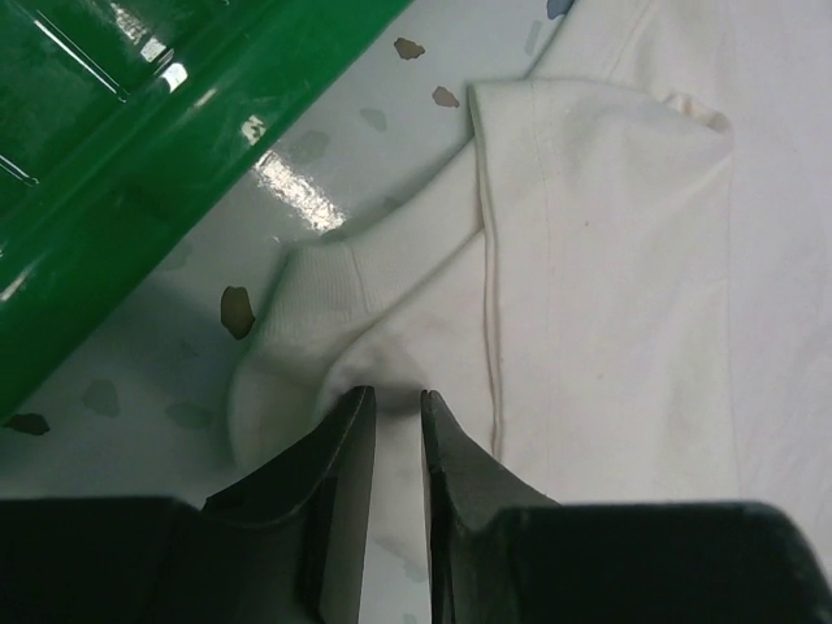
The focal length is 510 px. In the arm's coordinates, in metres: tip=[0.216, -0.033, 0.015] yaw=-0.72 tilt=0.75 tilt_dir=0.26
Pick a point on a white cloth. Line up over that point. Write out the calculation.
White cloth: at (590, 278)
Going straight down, the gripper lands at: (389, 393)
Offset right in the picture ≈ 0.078 m
Offset up in the picture ≈ 0.030 m
Picture right, in the arm's axes = (cos(yaw), sin(yaw)) = (cos(-0.72), sin(-0.72)) = (0.752, -0.659)
Picture up, in the arm's axes = (-sin(yaw), cos(yaw)) = (0.659, 0.752)
Move = offset right * picture right + offset up * picture up = 0.078 * (0.752, -0.659) + 0.030 * (0.659, 0.752) = (0.078, -0.029) m
Goal = tip + move = (0.216, -0.033) + (0.078, -0.029) = (0.294, -0.062) m
Distance to move = sqrt(0.078^2 + (-0.029)^2) = 0.083 m
Lined up before moving (within 0.02 m)? 0.083 >= 0.02, so no
